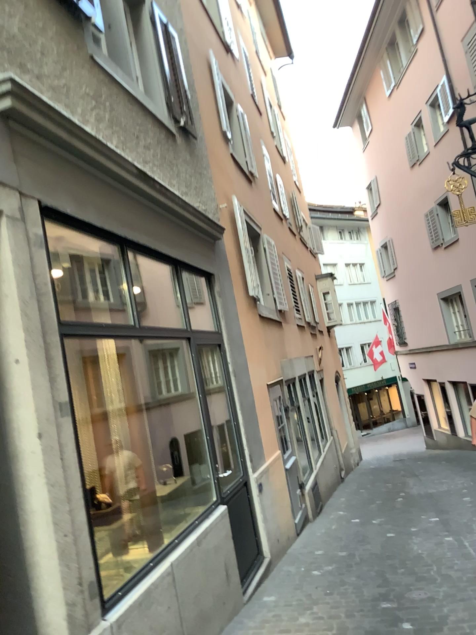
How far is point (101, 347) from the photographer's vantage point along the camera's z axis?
14.2ft

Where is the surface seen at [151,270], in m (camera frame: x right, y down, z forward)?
(-0.76, -0.39, 4.58)

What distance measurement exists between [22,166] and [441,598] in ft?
13.5

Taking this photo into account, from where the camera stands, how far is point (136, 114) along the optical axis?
14.6 ft

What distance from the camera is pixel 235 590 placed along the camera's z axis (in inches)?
174

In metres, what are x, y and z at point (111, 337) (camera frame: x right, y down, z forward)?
(-0.80, 0.14, 3.32)

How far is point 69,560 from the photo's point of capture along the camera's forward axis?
251cm

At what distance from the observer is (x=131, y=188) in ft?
13.3

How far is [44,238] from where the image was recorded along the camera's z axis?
289cm

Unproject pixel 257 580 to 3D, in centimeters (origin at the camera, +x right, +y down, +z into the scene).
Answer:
(18, 246, 490)

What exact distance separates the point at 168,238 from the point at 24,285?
216cm

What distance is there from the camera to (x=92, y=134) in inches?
138

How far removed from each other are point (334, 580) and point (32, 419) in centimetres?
331

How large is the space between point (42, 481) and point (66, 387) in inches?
19.8

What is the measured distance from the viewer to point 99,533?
9.37ft

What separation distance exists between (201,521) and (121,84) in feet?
11.6

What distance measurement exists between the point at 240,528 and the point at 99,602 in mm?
2258

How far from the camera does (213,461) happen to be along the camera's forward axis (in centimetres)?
471
